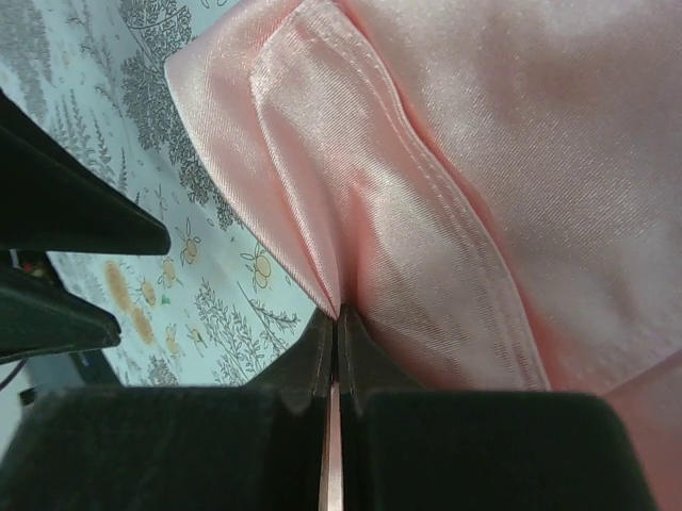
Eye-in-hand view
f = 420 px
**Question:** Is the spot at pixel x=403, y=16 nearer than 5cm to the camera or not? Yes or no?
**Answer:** no

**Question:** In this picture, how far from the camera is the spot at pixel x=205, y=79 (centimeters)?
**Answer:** 12.1cm

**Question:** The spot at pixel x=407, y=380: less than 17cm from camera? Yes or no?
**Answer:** yes

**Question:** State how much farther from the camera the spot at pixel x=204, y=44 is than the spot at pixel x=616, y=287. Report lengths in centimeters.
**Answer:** 2.4cm

